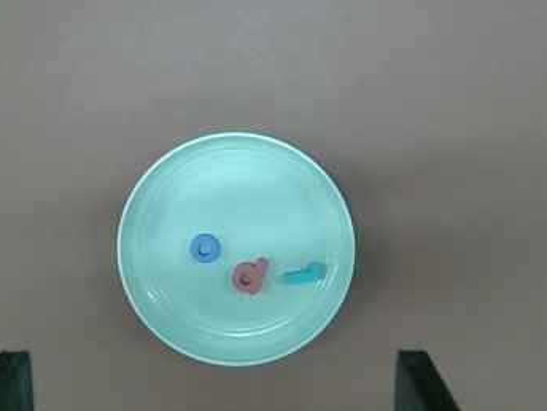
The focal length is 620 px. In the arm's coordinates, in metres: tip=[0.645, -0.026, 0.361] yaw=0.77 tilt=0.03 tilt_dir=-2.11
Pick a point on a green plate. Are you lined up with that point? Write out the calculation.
Green plate: at (244, 188)
Where the gripper would land: (255, 163)
Gap right in the picture ≈ -0.010 m
Gap up in the picture ≈ -0.021 m
Picture right, in the arm's axes = (cos(yaw), sin(yaw)) = (cos(0.77), sin(0.77)) = (0.718, 0.696)
Picture up, in the arm's axes = (-sin(yaw), cos(yaw)) = (-0.696, 0.718)
Move = gap right × picture right + gap up × picture up = -0.010 × (0.718, 0.696) + (-0.021) × (-0.696, 0.718) = (0.007, -0.022) m
Goal = tip + move = (0.645, -0.026) + (0.007, -0.022) = (0.652, -0.048) m
Length of the move = √(0.007² + (-0.022)²) = 0.023 m
Lined up (within 0.02 m)? 0.023 ≥ 0.02, so no
